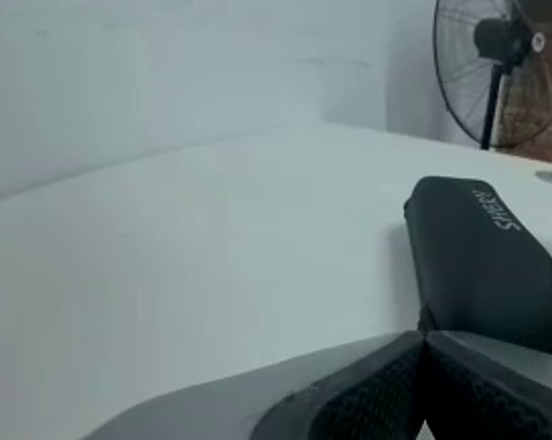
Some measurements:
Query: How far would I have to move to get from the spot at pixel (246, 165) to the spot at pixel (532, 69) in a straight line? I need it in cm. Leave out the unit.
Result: 120.9
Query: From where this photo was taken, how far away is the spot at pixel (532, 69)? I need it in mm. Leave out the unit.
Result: 821
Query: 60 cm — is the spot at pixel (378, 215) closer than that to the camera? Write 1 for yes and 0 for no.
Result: 1
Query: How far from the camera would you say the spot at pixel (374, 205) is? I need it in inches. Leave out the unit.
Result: 11.3
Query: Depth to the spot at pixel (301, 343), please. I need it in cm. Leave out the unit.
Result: 16.1
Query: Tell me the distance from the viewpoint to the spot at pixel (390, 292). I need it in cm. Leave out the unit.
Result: 18.2
